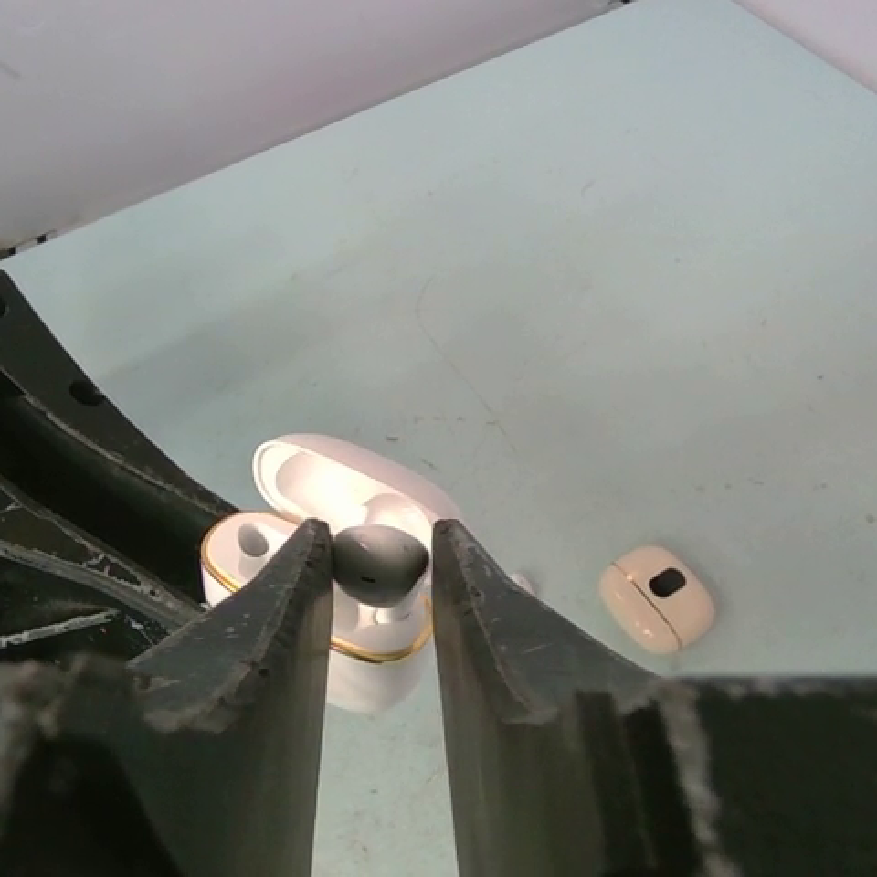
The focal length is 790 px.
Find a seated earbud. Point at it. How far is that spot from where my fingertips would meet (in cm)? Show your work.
Where the fingertips would meet: pixel (379, 534), depth ≈ 14.9 cm
Seated earbud: pixel (379, 556), depth ≈ 14.3 cm
Ahead = object depth - fingertip depth = 14.3 - 14.9 = -0.6 cm
Right of the fingertips ≈ 0.0 cm
Down from the fingertips ≈ 0.3 cm
Distance = √(ahead² + right² + down²) = √((-0.6)² + 0.0² + 0.3²) = 0.7 cm
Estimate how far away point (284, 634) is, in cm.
9.1
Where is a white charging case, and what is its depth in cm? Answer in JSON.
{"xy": [329, 483], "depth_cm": 17.4}
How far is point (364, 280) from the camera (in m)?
0.593
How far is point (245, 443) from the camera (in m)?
0.524
